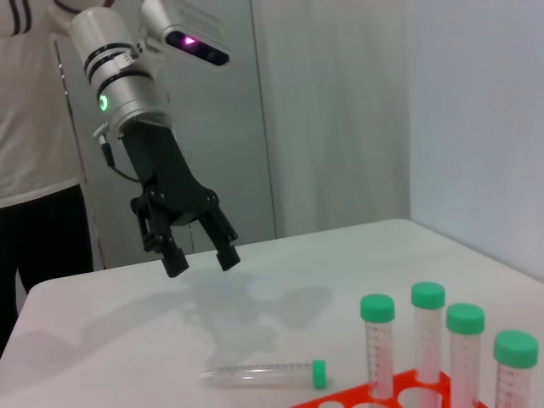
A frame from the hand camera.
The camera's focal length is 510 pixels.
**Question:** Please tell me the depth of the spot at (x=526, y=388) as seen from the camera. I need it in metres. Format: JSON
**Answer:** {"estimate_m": 0.285}

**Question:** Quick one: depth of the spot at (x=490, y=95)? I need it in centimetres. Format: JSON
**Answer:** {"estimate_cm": 68.0}

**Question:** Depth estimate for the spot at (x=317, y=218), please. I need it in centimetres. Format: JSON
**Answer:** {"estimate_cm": 146.1}

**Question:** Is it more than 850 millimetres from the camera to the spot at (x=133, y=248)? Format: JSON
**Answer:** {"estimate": true}

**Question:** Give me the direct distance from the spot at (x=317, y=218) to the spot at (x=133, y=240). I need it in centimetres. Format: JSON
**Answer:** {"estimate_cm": 74.8}

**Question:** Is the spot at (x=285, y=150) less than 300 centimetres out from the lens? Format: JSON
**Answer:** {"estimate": true}

